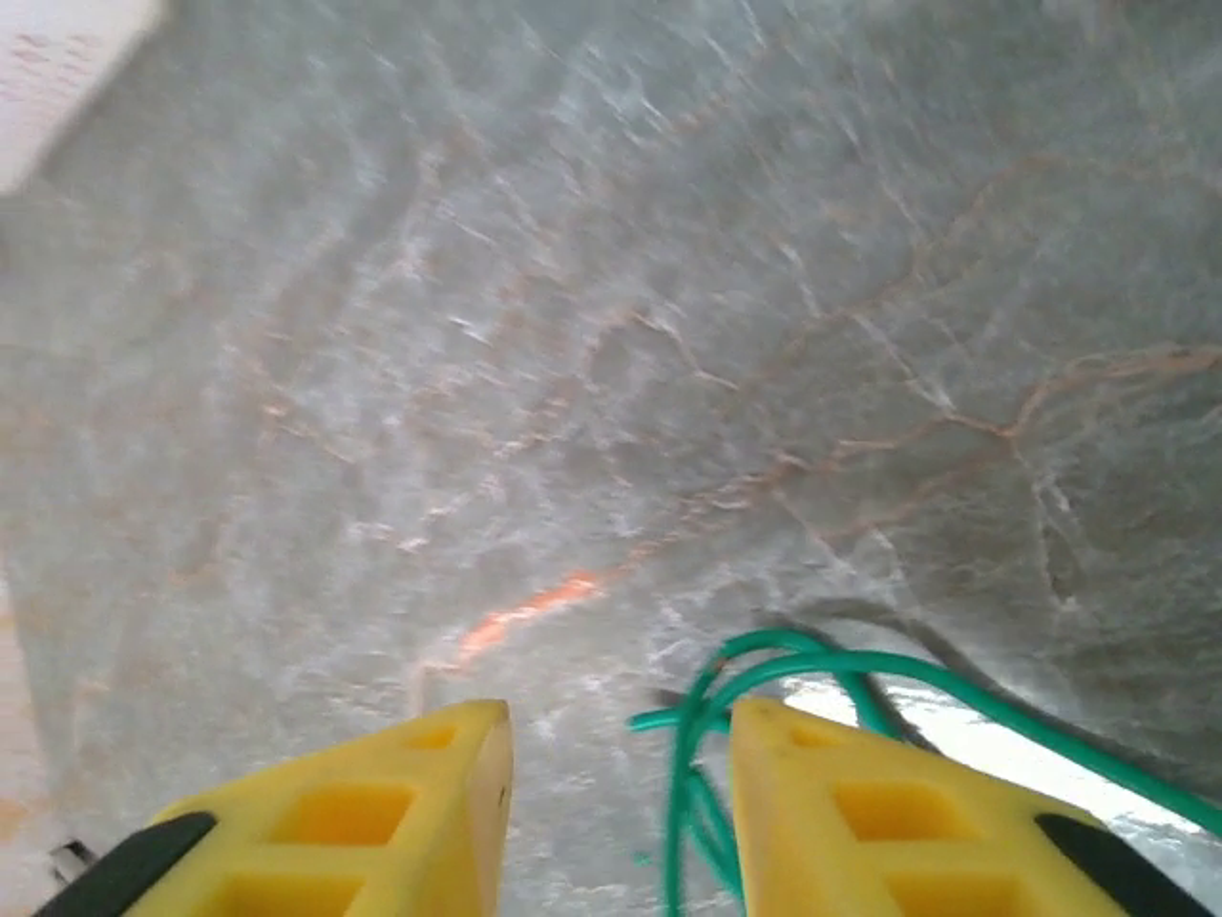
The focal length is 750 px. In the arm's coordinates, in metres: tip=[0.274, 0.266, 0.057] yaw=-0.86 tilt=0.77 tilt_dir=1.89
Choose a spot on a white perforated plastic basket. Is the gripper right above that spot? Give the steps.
White perforated plastic basket: pixel (62, 46)
Spot straight below the gripper: (784, 631)
Offset right in the picture: about -0.222 m
Offset up in the picture: about 0.129 m
Picture right, in the arm's axes = (cos(yaw), sin(yaw)) = (cos(-0.86), sin(-0.86)) = (0.652, -0.758)
Picture up, in the arm's axes = (-sin(yaw), cos(yaw)) = (0.758, 0.652)
Move = offset right * picture right + offset up * picture up = -0.222 * (0.652, -0.758) + 0.129 * (0.758, 0.652) = (-0.047, 0.252) m
New position = tip + move = (0.274, 0.266) + (-0.047, 0.252) = (0.227, 0.518) m
Length of the move = sqrt((-0.047)^2 + 0.252^2) = 0.256 m
Lined up (within 0.02 m)? 0.256 >= 0.02, so no
